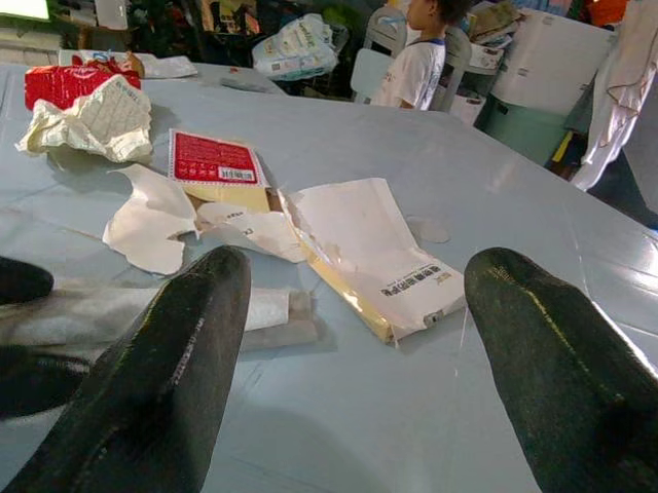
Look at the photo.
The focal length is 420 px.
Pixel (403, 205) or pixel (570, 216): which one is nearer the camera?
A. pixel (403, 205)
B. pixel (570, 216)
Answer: A. pixel (403, 205)
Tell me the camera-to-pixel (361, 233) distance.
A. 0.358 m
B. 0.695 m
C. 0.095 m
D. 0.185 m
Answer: A. 0.358 m
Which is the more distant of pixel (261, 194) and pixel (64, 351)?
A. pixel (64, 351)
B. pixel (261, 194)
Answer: B. pixel (261, 194)
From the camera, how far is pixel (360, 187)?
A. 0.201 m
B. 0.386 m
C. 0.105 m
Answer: B. 0.386 m
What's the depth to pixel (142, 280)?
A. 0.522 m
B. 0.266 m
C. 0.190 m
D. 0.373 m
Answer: B. 0.266 m
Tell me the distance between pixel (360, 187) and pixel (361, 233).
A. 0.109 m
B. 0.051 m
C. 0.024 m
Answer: B. 0.051 m
